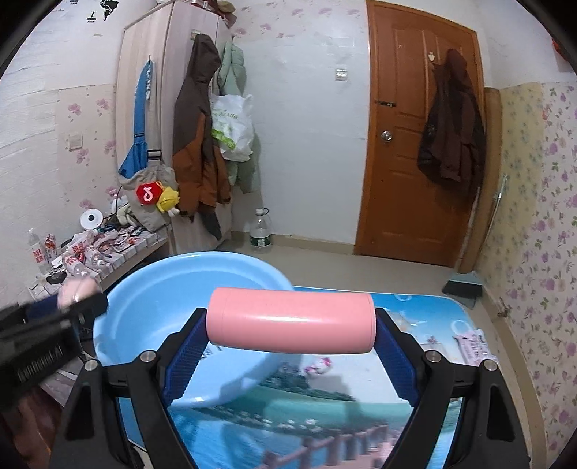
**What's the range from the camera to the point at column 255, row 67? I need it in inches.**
It's 49.6 in away.

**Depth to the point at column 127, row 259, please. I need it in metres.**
Approximately 0.778 m.

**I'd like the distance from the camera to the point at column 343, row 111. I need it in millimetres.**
Roughly 1290 mm from the viewpoint.

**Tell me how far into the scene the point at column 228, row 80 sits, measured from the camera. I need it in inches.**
I'd say 44.8 in.

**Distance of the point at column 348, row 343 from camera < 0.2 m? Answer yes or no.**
Yes

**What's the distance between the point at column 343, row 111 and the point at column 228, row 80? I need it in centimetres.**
About 76.2 cm apart.

